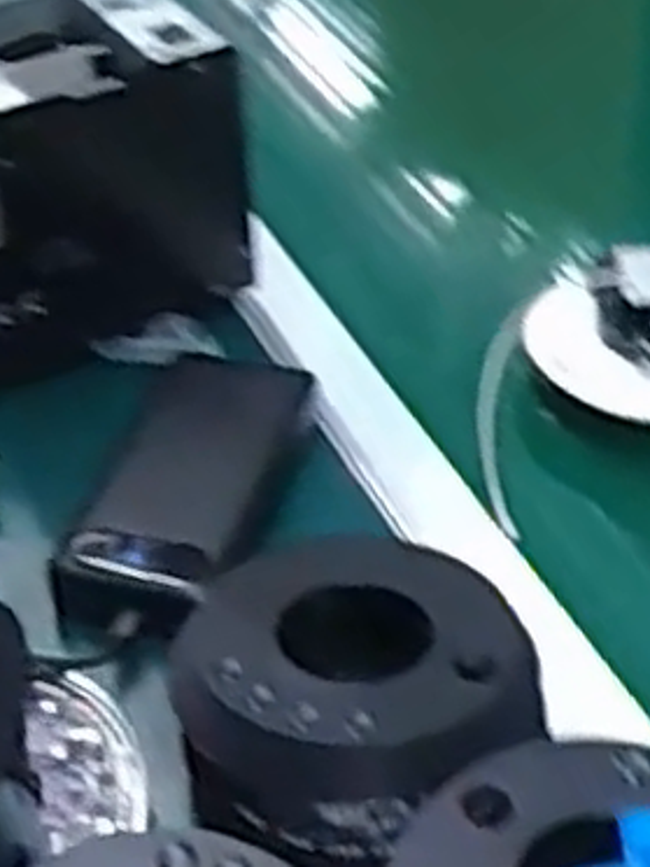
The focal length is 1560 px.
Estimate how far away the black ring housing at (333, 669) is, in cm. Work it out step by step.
Edge pixels: (168, 686), (540, 686)
Physical size ~ 13.2 cm
Size in pixels = 540 - 168 = 372 px
Distance from the camera = focal length * physical size / size in pixels = 1560 * 13.2 / 372 = 55.4 cm
